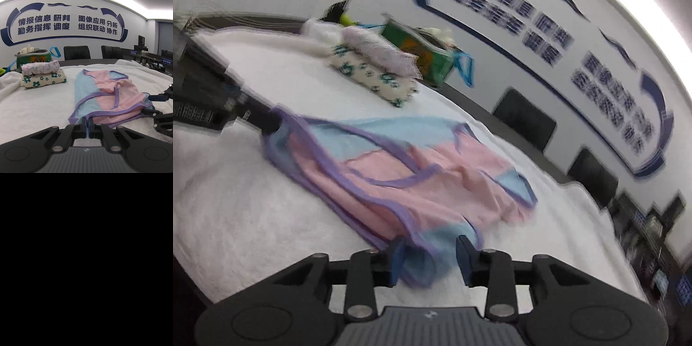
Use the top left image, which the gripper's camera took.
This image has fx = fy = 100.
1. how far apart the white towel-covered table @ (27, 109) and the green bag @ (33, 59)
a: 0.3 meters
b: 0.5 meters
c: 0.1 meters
b
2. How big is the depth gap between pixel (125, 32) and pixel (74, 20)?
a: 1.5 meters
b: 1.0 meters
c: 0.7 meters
c
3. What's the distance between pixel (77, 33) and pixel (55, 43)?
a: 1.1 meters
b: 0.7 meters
b
